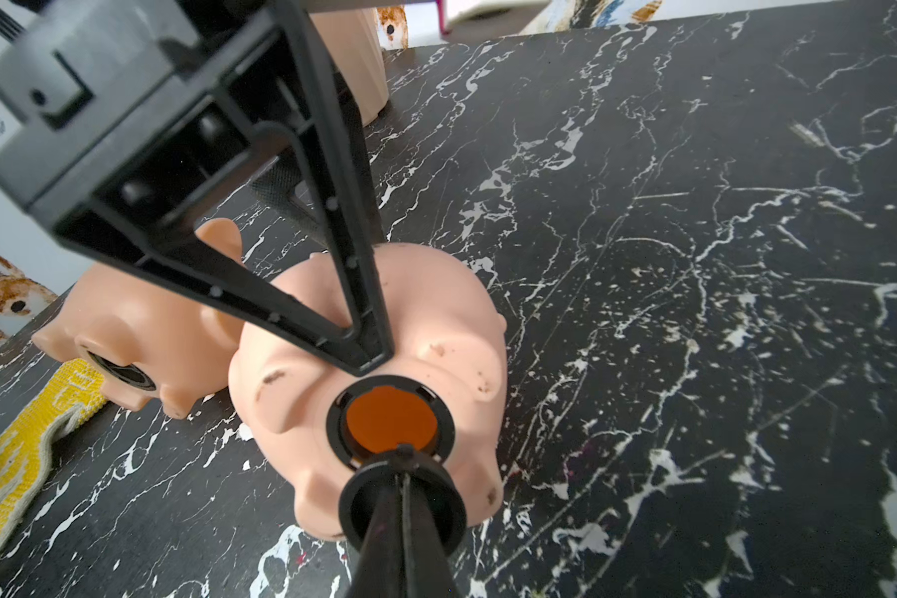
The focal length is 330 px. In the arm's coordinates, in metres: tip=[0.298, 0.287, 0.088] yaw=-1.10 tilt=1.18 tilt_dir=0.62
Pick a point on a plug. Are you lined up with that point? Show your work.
Plug: at (355, 510)
Going straight down, the gripper lands at: (407, 494)
Offset right in the picture ≈ -0.009 m
Offset up in the picture ≈ -0.006 m
Picture right, in the arm's axes = (cos(yaw), sin(yaw)) = (cos(-1.10), sin(-1.10)) = (0.454, -0.891)
Picture up, in the arm's axes = (-sin(yaw), cos(yaw)) = (0.891, 0.454)
Move = offset right × picture right + offset up × picture up = -0.009 × (0.454, -0.891) + (-0.006) × (0.891, 0.454) = (-0.009, 0.005) m
Target = tip + move = (0.298, 0.287) + (-0.009, 0.005) = (0.289, 0.292) m
Length of the move = √((-0.009)² + 0.005²) = 0.010 m
Lined up (within 0.02 m)? 0.010 < 0.02, so yes
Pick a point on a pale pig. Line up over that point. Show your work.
Pale pig: at (448, 310)
Going straight down, the gripper lands at: (407, 494)
Offset right in the picture ≈ 0.020 m
Offset up in the picture ≈ 0.045 m
Picture right, in the arm's axes = (cos(yaw), sin(yaw)) = (cos(-1.10), sin(-1.10)) = (0.454, -0.891)
Picture up, in the arm's axes = (-sin(yaw), cos(yaw)) = (0.891, 0.454)
Move = offset right × picture right + offset up × picture up = 0.020 × (0.454, -0.891) + 0.045 × (0.891, 0.454) = (0.049, 0.003) m
Target = tip + move = (0.298, 0.287) + (0.049, 0.003) = (0.347, 0.290) m
Length of the move = √(0.049² + 0.003²) = 0.049 m
Lined up already (within 0.02 m)? 0.049 ≥ 0.02, so no
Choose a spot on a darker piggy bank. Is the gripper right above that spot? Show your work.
Darker piggy bank: at (147, 332)
Going straight down, the gripper lands at: (407, 494)
Offset right in the picture ≈ -0.154 m
Offset up in the picture ≈ 0.086 m
Picture right, in the arm's axes = (cos(yaw), sin(yaw)) = (cos(-1.10), sin(-1.10)) = (0.454, -0.891)
Picture up, in the arm's axes = (-sin(yaw), cos(yaw)) = (0.891, 0.454)
Move = offset right × picture right + offset up × picture up = -0.154 × (0.454, -0.891) + 0.086 × (0.891, 0.454) = (0.007, 0.176) m
Target = tip + move = (0.298, 0.287) + (0.007, 0.176) = (0.305, 0.463) m
Length of the move = √(0.007² + 0.176²) = 0.176 m
Lined up (within 0.02 m)? 0.176 ≥ 0.02, so no
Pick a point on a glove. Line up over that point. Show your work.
Glove: at (18, 455)
Going straight down, the gripper lands at: (407, 494)
Offset right in the picture ≈ -0.378 m
Offset up in the picture ≈ 0.066 m
Picture right, in the arm's axes = (cos(yaw), sin(yaw)) = (cos(-1.10), sin(-1.10)) = (0.454, -0.891)
Picture up, in the arm's axes = (-sin(yaw), cos(yaw)) = (0.891, 0.454)
Move = offset right × picture right + offset up × picture up = -0.378 × (0.454, -0.891) + 0.066 × (0.891, 0.454) = (-0.113, 0.367) m
Target = tip + move = (0.298, 0.287) + (-0.113, 0.367) = (0.185, 0.654) m
Length of the move = √((-0.113)² + 0.367²) = 0.384 m
Lined up already (within 0.02 m)? 0.384 ≥ 0.02, so no
